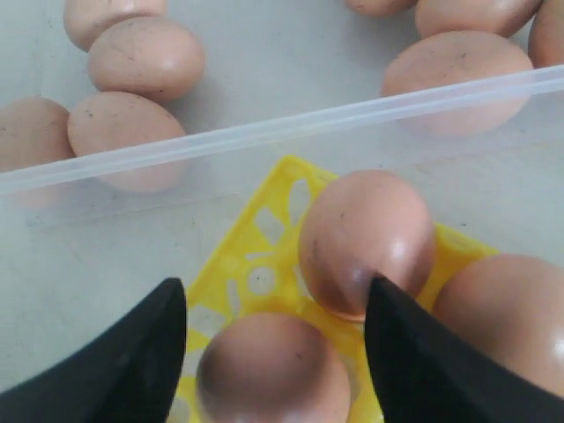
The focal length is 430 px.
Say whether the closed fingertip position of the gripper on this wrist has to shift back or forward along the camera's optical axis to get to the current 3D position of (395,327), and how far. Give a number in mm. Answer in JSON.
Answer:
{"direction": "back", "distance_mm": 24}

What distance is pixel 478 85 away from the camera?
146 millimetres

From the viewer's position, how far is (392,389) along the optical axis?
0.322 feet

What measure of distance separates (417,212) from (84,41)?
0.199m

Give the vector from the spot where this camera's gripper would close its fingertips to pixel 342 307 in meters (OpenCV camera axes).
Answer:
(0.019, 0.002, 0.010)

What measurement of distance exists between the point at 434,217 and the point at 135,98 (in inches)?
5.71

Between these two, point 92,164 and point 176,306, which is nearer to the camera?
point 176,306

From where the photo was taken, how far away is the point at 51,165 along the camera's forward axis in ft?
0.547

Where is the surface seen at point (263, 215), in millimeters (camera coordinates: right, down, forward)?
(-7, 9, 183)

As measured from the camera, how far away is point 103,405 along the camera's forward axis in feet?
0.214

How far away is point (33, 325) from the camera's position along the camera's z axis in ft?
0.692

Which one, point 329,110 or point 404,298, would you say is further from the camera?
point 329,110

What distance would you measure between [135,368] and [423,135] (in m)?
0.141

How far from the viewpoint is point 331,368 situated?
11.6 centimetres

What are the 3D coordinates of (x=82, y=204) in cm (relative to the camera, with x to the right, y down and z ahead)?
(-9.5, 0.5, 21.1)

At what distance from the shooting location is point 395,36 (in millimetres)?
232

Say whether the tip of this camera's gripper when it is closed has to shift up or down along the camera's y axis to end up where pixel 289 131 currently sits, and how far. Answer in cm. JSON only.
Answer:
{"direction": "up", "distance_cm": 5.4}

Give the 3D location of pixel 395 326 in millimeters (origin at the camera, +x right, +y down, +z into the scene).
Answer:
(25, 29, 96)

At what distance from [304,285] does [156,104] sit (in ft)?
0.363

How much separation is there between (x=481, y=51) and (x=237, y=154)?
100 millimetres

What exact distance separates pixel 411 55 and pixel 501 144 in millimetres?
62

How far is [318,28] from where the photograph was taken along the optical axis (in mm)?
244

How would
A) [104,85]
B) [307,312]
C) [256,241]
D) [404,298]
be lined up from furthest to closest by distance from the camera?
[104,85]
[256,241]
[307,312]
[404,298]

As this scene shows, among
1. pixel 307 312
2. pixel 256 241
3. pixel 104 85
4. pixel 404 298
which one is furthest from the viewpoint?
pixel 104 85

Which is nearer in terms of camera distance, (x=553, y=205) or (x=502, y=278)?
(x=502, y=278)

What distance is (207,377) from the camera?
0.117 metres

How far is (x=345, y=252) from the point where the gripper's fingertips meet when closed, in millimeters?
25
